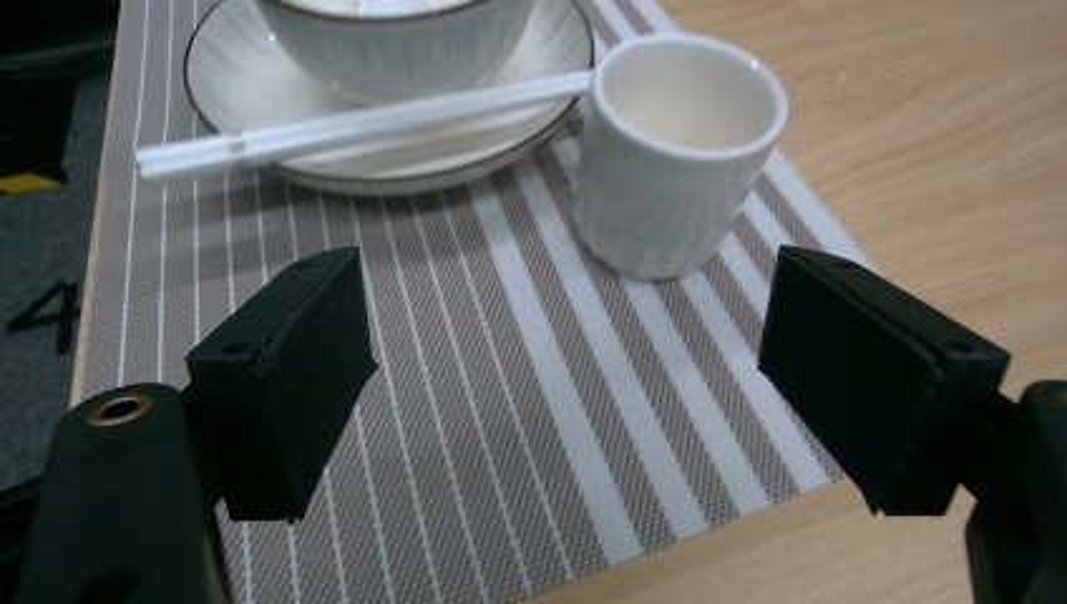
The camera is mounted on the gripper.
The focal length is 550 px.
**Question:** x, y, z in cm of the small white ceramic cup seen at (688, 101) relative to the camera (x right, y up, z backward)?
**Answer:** (6.0, 7.8, -21.1)

